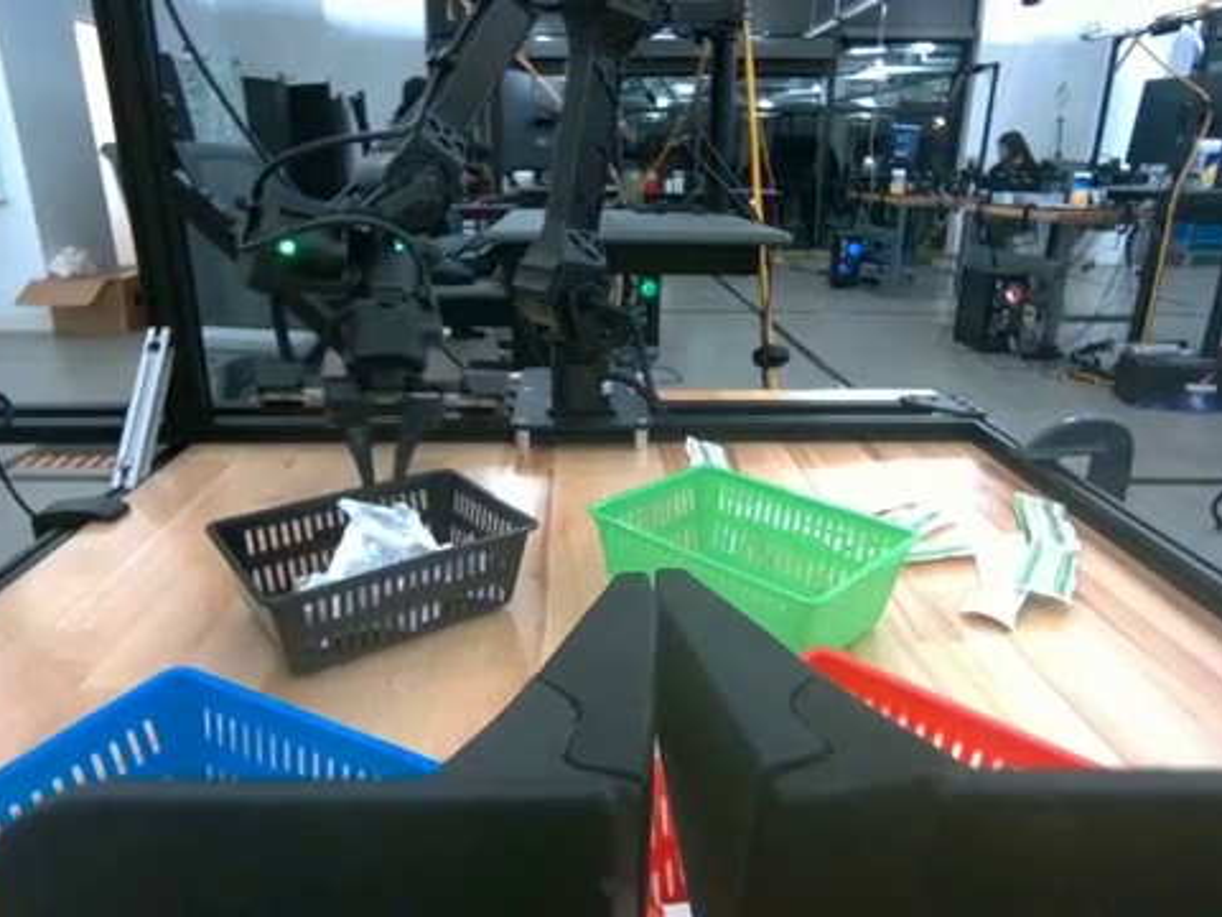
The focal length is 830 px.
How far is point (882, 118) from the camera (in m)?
3.976
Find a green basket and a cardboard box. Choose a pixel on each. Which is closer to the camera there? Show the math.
Green basket: pixel (803, 559), depth ≈ 50.1 cm
Cardboard box: pixel (95, 304), depth ≈ 399.5 cm
Depths: 50.1 < 399.5
Closer: green basket
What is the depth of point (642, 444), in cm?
75.5
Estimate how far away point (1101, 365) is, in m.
3.552
